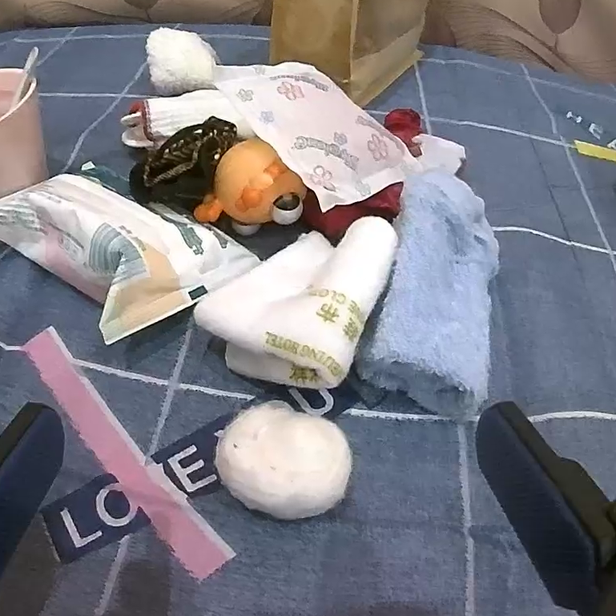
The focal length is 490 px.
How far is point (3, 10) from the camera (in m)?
0.48
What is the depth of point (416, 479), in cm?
17.4
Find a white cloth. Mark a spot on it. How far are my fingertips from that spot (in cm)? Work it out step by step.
Where the fingertips would meet: pixel (275, 398), depth ≈ 12.9 cm
White cloth: pixel (293, 318), depth ≈ 18.0 cm
Ahead = object depth − fingertip depth = 18.0 − 12.9 = 5.1 cm
Right of the fingertips ≈ 0.7 cm
Down from the fingertips ≈ -1.6 cm
Distance = √(ahead² + right² + down²) = √(5.1² + 0.7² + (-1.6)²) = 5.4 cm
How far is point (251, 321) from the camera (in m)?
0.19
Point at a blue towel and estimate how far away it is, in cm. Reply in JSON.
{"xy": [426, 347], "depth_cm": 17.7}
